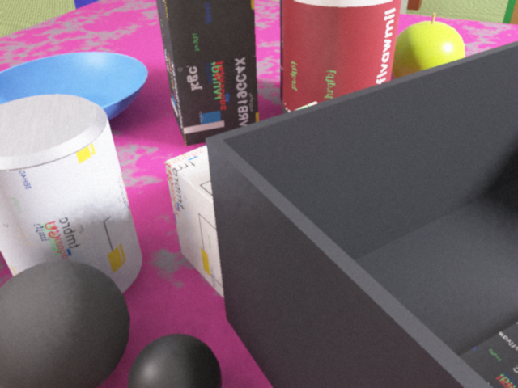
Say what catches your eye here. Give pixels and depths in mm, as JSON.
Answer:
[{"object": "can", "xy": [64, 188], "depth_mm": 225}]

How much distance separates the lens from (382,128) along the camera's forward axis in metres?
0.248

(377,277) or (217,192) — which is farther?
(377,277)

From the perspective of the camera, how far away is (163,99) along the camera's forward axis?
1.672 ft

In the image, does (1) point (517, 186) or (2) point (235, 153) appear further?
(1) point (517, 186)

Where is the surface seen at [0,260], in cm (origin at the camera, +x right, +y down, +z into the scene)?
(-17.4, 4.5, 31.5)

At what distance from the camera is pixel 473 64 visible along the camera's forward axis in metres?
0.261

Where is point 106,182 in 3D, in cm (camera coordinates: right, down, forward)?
(-8.0, -0.6, 24.5)

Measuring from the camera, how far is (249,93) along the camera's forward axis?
0.417 meters

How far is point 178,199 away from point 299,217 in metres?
0.137

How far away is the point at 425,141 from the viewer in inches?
10.80

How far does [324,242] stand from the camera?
14.5 cm

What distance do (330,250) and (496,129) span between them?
8.82 inches

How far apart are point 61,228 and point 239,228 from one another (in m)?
0.097

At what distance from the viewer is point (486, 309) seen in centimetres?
26.6

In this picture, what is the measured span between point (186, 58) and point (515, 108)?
245 millimetres

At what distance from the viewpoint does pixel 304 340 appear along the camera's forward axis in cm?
17.8

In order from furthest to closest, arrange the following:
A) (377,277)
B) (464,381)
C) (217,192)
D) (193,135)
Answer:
(193,135) → (377,277) → (217,192) → (464,381)
